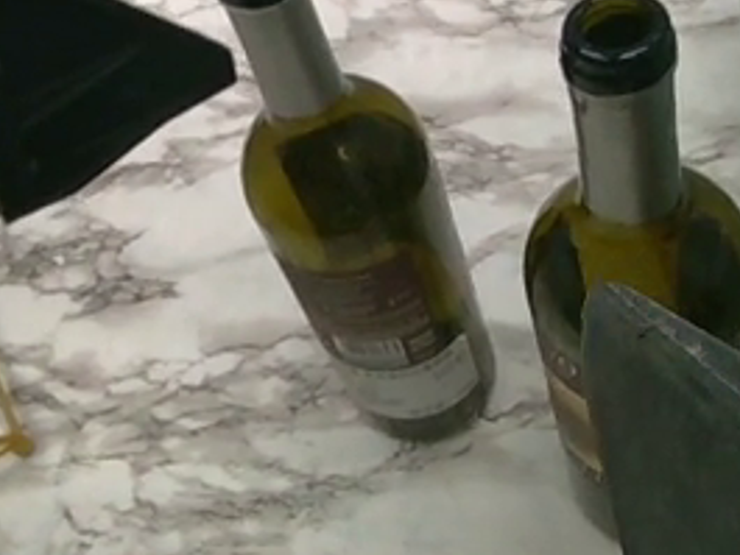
From the camera, how far is point (372, 232), in cm? Round it. Answer in JSON. -> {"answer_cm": 40}
How much extra depth does point (434, 408) have over point (263, 85), in cm? Round it. Answer in JSON. -> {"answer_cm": 14}
Tell me the distance from the viewpoint to point (353, 469). Report lengths in cm. Round it. Answer in JSON. -> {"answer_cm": 55}
